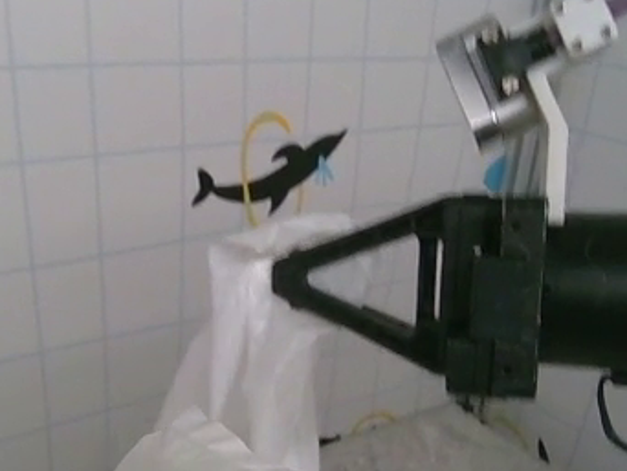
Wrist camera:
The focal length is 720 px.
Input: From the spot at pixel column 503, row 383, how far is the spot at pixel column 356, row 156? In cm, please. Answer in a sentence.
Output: Between the spot at pixel column 503, row 383 and the spot at pixel column 356, row 156, the distance is 55.5cm.
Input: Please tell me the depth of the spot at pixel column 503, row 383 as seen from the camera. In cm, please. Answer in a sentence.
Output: The range from the camera to the spot at pixel column 503, row 383 is 23.1cm.
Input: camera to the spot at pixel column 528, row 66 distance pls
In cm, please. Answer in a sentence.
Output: The spot at pixel column 528, row 66 lies at roughly 25.5cm from the camera.
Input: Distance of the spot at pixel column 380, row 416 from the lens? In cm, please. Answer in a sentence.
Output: The spot at pixel column 380, row 416 is at a depth of 92.9cm.
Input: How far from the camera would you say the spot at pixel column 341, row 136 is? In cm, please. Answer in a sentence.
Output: Measured from the camera, the spot at pixel column 341, row 136 is 75.0cm away.
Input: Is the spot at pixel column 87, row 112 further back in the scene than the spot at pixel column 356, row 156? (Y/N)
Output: N.
